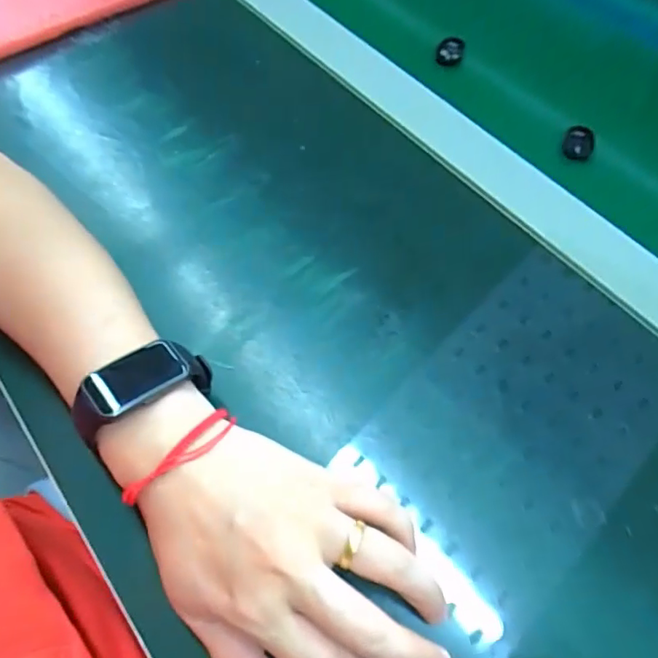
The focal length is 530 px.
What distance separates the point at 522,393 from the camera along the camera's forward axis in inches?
11.15

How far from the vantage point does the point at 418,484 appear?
0.868ft

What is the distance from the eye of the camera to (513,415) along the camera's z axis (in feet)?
0.910

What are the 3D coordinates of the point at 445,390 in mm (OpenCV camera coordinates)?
(63, 33, 283)

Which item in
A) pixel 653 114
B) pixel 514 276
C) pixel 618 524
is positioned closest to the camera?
pixel 618 524

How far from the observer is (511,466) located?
265 millimetres

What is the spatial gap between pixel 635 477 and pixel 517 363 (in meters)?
0.078

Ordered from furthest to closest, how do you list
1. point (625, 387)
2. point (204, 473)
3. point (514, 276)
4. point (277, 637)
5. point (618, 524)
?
point (514, 276) > point (625, 387) > point (618, 524) > point (204, 473) > point (277, 637)

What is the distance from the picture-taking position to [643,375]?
0.936 feet

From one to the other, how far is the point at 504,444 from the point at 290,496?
0.118 m

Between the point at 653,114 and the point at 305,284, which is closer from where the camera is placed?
the point at 305,284

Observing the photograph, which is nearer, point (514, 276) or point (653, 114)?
point (514, 276)

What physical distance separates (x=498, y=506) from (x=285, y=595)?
11.7 cm

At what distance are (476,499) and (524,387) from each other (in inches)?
2.63

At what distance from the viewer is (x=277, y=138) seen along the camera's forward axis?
0.374 meters

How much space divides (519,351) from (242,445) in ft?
0.526

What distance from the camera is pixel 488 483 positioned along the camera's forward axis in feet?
0.859

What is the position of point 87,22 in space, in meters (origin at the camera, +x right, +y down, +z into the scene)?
(-0.207, -0.263, 0.451)

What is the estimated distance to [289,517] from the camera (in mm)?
211

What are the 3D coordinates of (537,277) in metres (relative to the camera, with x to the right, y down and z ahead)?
(0.124, -0.031, 0.314)

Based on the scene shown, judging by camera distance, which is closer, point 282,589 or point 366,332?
point 282,589

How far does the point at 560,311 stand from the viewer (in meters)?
0.302

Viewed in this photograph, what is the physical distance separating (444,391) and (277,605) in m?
0.137
